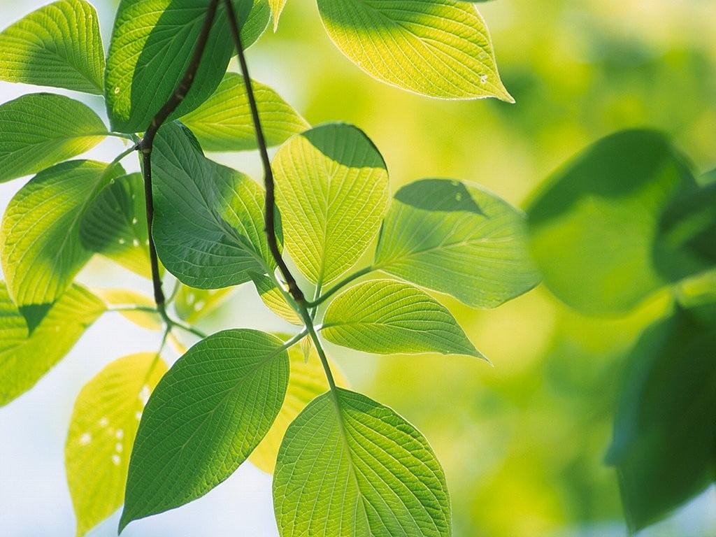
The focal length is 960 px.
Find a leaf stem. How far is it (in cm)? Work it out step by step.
Location: (341, 285)
Edge pixels: (308, 305), (372, 266)
Span in the image = sqrt((372 - 308)**2 + (305 - 266)**2) = 75 px
Real span ~ 2.9 cm
Depth = focal length * real span / span in the image = 960 * 2.9 / 75 = 37.1 cm
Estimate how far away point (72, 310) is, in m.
0.45
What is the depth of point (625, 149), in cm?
24.1
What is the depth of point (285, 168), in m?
0.34
